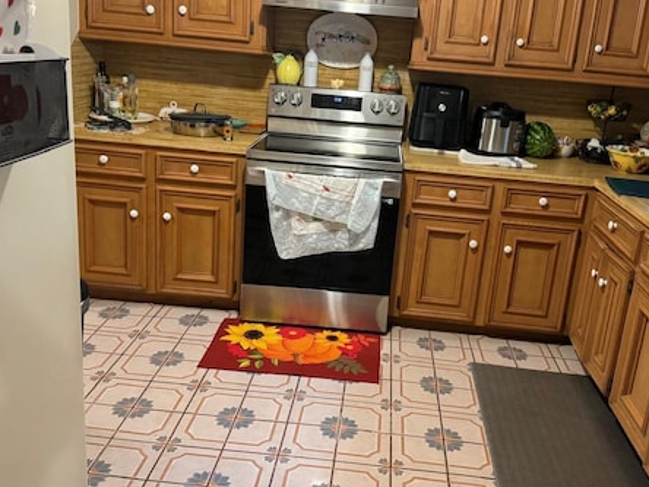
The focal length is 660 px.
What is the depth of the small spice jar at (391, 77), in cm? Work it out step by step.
Edge pixels: (390, 64), (390, 93)
True size ≈ 15.2 cm
Apparent size = 93 - 64 = 29 px
Depth = focal length * true size / apparent size = 660 * 15.2 / 29 = 345.9 cm
